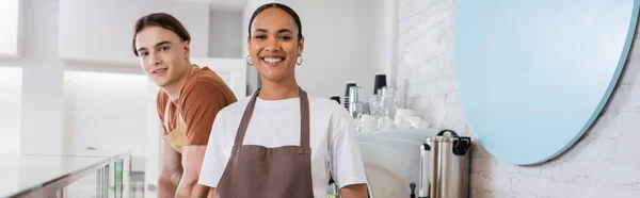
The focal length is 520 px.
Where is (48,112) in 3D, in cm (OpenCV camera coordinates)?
(-201, 10, 387)

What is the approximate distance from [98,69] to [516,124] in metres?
3.38

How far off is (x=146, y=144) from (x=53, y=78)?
105 cm

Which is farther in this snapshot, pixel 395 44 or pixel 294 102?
pixel 395 44

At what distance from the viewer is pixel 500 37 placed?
1.68 meters

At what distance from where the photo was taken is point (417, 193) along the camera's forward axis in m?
2.05

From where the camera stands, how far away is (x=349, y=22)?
10.0 feet

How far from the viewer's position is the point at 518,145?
5.14ft

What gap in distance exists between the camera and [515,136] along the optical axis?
5.19 feet

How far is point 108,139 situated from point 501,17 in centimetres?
354

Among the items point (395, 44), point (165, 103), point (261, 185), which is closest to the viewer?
point (261, 185)

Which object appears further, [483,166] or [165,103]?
[483,166]

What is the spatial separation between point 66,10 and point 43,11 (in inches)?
12.7

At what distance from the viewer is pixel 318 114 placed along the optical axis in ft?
3.44

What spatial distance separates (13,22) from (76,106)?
87cm

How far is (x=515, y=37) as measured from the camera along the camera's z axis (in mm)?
1594

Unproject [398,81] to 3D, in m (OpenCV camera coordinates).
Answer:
(0.41, -0.09, 2.69)

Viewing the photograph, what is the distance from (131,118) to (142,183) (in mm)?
659

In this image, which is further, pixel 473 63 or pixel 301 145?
pixel 473 63

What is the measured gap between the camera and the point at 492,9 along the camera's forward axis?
1.73 meters

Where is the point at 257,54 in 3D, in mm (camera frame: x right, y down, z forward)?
(-125, -89, 1045)

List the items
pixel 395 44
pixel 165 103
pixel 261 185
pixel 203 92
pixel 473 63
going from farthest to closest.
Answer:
pixel 395 44, pixel 473 63, pixel 165 103, pixel 203 92, pixel 261 185

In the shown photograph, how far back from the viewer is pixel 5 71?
157 inches
